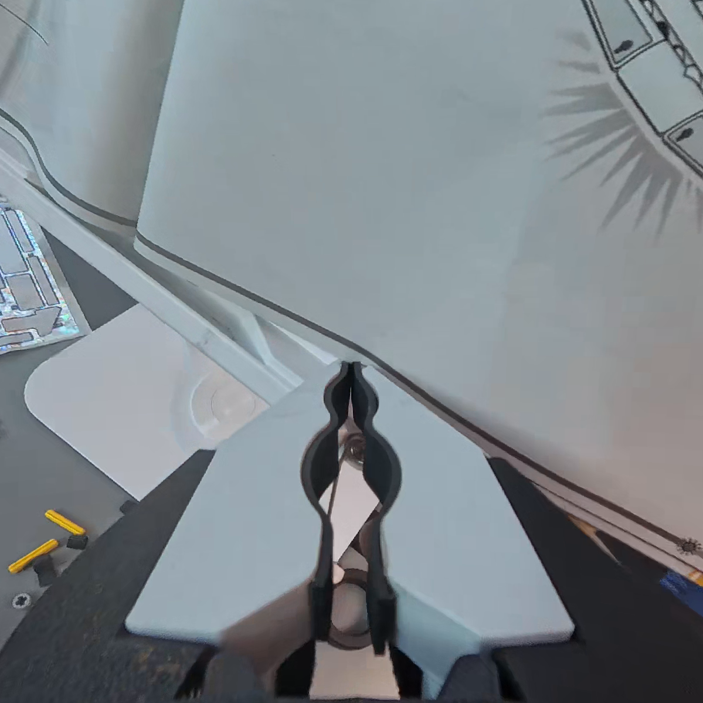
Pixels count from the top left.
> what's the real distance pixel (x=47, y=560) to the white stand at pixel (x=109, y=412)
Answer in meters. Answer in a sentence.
The 3D distance between pixel (x=47, y=560) and the white stand at pixel (x=109, y=412) comes to 0.094m.
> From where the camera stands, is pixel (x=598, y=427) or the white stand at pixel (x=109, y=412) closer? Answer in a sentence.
Depth-wise, of pixel (x=598, y=427) and the white stand at pixel (x=109, y=412), the nearer is pixel (x=598, y=427).
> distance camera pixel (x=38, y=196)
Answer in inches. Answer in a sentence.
Relative to the camera, pixel (x=38, y=196) sits at a depth of 6.6in.
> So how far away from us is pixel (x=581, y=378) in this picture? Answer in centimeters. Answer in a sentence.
Measured from the camera, pixel (x=581, y=378) is 12.5cm away.
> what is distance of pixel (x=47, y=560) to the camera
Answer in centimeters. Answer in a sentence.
Pixel (x=47, y=560) appears at a camera distance of 23.8cm.
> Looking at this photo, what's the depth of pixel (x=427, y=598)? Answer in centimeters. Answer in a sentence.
The distance from the camera to pixel (x=427, y=598) is 6.4cm.
